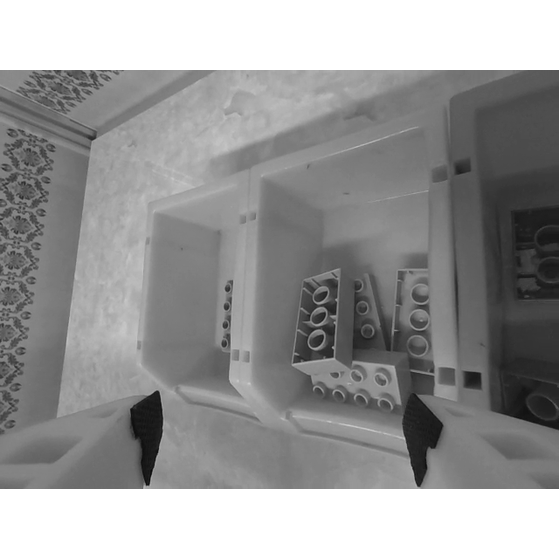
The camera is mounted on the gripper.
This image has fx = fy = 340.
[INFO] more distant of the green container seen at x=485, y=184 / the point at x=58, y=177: The point at x=58, y=177.
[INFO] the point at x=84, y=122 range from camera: 57.2 centimeters.
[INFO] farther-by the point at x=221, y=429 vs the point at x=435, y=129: 16.5 centimeters.
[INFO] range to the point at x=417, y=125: 16.3 centimeters.
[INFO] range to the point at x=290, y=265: 24.1 centimeters.
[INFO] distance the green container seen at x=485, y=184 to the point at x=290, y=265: 12.6 centimeters.
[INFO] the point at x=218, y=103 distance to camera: 38.5 centimeters.
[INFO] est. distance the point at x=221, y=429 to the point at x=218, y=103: 34.7 centimeters.
